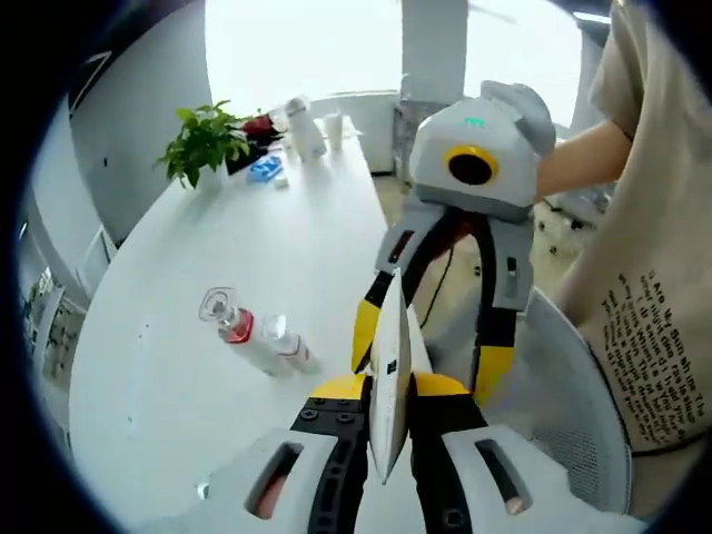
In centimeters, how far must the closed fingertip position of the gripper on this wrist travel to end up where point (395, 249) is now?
7.2

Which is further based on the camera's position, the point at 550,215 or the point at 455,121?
the point at 550,215

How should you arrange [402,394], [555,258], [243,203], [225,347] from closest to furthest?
[402,394]
[225,347]
[243,203]
[555,258]

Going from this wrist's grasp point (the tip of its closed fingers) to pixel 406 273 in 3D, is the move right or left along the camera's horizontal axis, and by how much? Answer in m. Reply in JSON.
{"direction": "right", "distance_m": 0.019}

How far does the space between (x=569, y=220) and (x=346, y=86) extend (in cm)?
253.3

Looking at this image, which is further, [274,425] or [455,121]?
[274,425]

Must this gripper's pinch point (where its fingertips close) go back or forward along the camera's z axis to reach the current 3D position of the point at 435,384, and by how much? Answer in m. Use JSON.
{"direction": "back", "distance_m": 0.031}

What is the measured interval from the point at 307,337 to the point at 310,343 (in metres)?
0.011

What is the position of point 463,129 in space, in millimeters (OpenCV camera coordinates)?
(40, -69, 93)

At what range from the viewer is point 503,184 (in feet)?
0.348

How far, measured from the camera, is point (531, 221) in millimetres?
128

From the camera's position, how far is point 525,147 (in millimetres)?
88

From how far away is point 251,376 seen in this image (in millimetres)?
286

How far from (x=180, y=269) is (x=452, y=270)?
52.48 inches

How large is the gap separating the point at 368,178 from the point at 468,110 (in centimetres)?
61.5

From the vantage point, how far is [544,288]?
1.298 meters

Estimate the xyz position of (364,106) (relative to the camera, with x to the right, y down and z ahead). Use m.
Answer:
(-0.140, -1.475, 1.700)

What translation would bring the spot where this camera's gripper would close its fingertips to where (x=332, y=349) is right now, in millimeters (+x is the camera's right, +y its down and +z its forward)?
(-66, 59, 197)

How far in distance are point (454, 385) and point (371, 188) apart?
60.8 cm

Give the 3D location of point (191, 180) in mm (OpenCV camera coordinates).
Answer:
(-644, -316, 565)

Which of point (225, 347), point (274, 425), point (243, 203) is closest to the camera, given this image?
point (274, 425)

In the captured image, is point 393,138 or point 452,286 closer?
point 452,286

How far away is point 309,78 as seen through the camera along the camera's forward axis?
145.2 cm

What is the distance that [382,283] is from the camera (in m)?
0.150

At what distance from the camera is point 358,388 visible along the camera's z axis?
0.094m

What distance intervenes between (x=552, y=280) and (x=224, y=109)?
2.058m

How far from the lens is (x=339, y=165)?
2.475 ft
